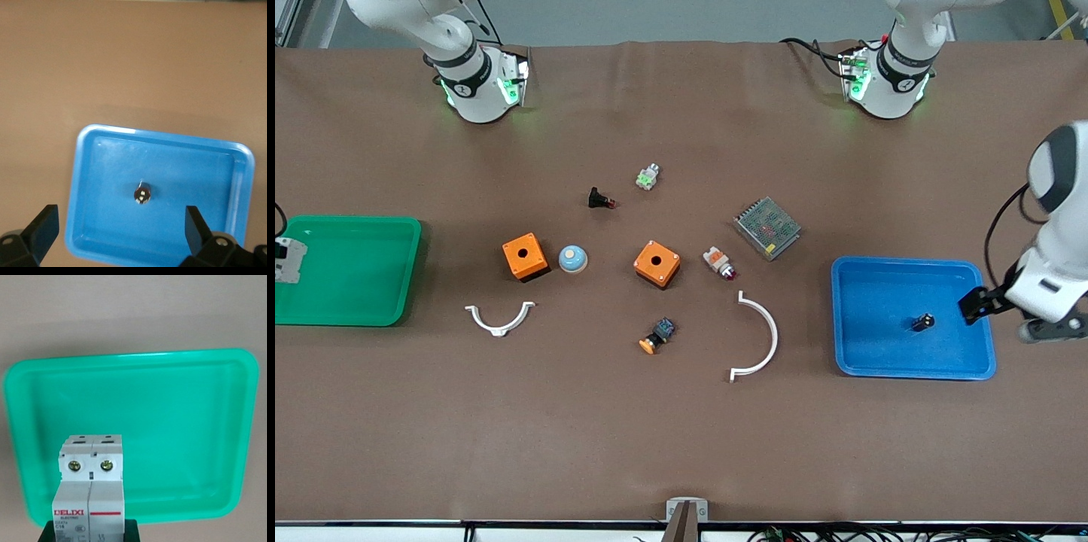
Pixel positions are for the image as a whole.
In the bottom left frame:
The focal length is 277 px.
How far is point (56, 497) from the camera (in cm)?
13.9
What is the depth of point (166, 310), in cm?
34.9
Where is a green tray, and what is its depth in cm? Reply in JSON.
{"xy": [193, 440], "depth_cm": 41.6}
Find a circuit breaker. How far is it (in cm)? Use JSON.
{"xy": [90, 504], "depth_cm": 13.4}
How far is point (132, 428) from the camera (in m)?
0.41
